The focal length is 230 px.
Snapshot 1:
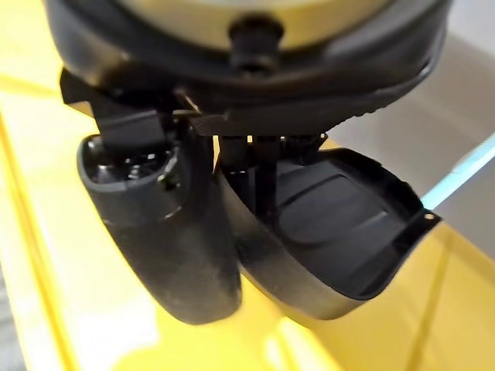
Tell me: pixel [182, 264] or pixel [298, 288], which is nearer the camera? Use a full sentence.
In the depth comparison of pixel [182, 264] and pixel [298, 288], the closer one is pixel [182, 264].
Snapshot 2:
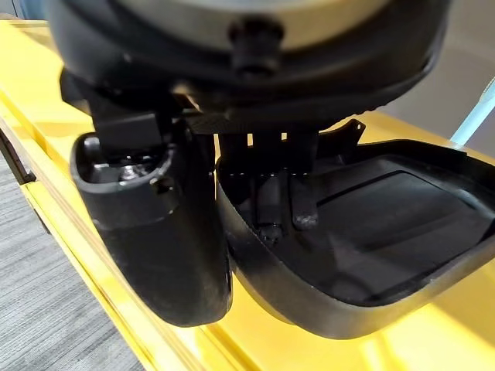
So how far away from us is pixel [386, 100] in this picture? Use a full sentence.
The range from the camera to pixel [386, 100] is 6.0 centimetres.
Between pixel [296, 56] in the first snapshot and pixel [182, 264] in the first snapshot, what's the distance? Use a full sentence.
The vector from pixel [296, 56] in the first snapshot to pixel [182, 264] in the first snapshot has a length of 6.0 centimetres.
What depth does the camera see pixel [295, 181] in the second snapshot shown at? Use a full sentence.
Looking through the camera, pixel [295, 181] in the second snapshot shown is about 11.7 centimetres away.
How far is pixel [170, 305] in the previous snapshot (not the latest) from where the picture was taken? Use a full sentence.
From the lens, pixel [170, 305] in the previous snapshot (not the latest) is about 8.1 centimetres away.
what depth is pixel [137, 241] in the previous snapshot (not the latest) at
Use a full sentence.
Pixel [137, 241] in the previous snapshot (not the latest) lies at roughly 6.0 centimetres from the camera.
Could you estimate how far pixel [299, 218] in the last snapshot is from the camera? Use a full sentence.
The range from the camera to pixel [299, 218] in the last snapshot is 11.0 centimetres.
